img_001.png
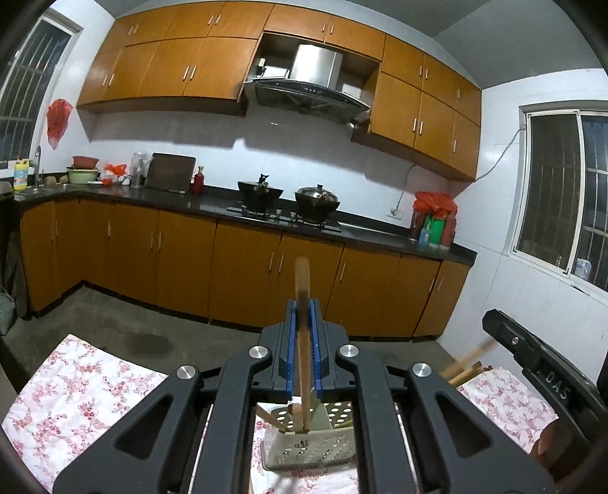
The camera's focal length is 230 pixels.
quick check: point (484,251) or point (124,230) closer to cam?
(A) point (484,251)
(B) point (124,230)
B
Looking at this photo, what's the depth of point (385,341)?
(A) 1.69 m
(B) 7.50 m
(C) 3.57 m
A
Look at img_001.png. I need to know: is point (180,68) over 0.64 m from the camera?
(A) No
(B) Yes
B
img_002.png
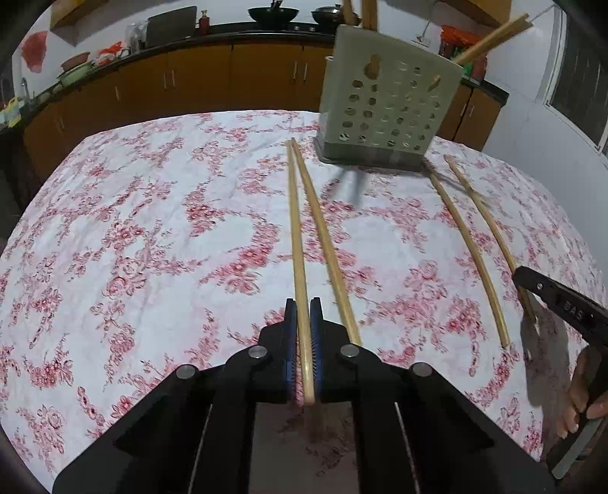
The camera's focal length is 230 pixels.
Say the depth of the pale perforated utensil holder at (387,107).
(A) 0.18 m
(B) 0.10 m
A
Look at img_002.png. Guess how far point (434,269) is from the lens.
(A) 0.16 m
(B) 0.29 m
A
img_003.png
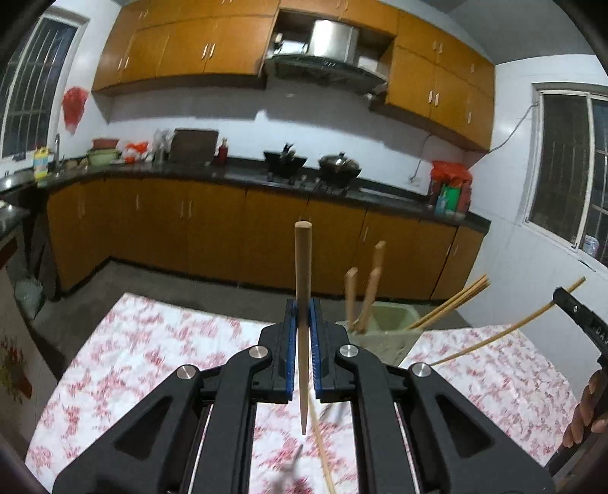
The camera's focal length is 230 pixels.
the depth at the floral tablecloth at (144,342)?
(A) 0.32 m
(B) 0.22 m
A
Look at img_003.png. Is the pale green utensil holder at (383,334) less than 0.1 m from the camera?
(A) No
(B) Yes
A
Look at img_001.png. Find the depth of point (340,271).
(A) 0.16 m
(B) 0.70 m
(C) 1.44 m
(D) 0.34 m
C
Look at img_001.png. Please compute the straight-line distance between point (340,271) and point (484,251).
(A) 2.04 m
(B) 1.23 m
B
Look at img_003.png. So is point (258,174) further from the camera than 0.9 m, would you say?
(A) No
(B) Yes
B
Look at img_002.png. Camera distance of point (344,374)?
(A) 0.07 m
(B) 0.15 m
A
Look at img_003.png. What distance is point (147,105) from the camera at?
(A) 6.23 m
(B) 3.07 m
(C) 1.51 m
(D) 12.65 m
C
